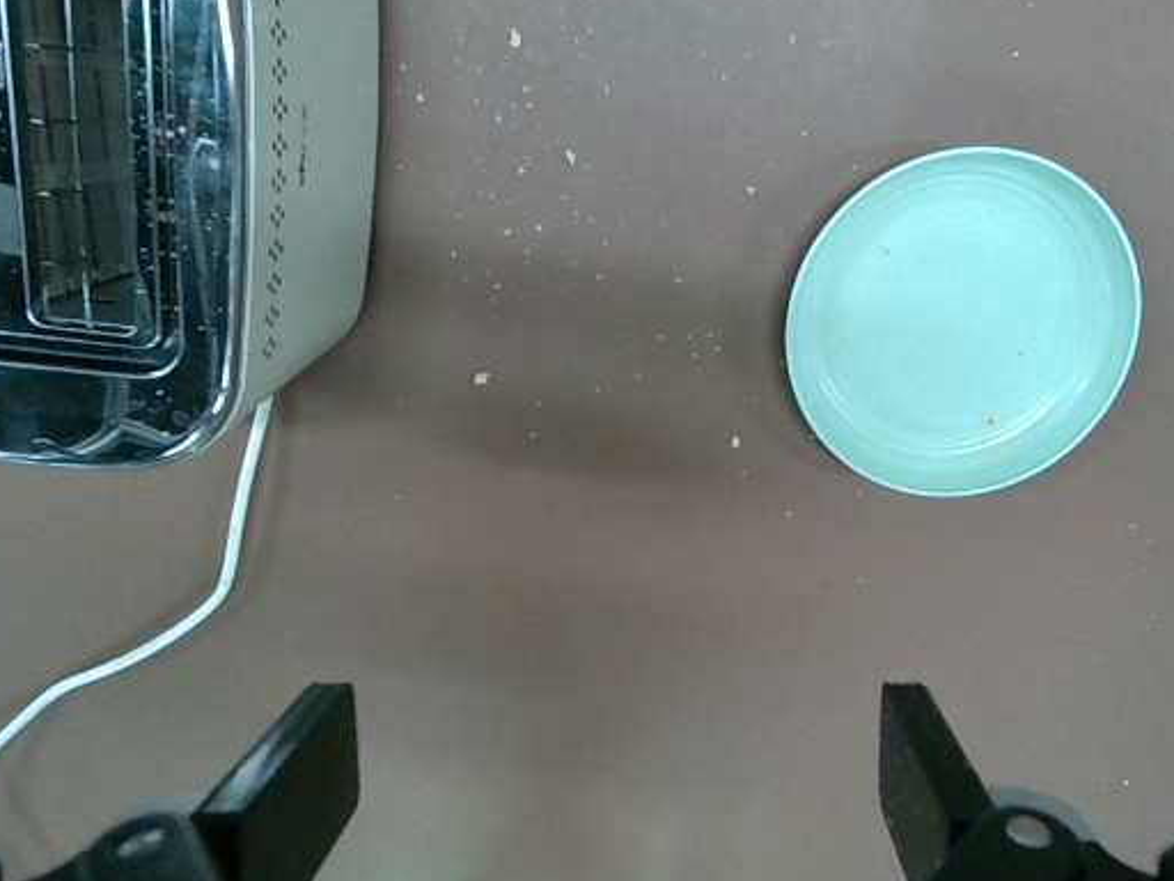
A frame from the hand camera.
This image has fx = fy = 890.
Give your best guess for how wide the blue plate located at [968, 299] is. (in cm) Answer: 19.7cm
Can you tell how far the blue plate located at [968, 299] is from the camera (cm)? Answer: 50.1cm
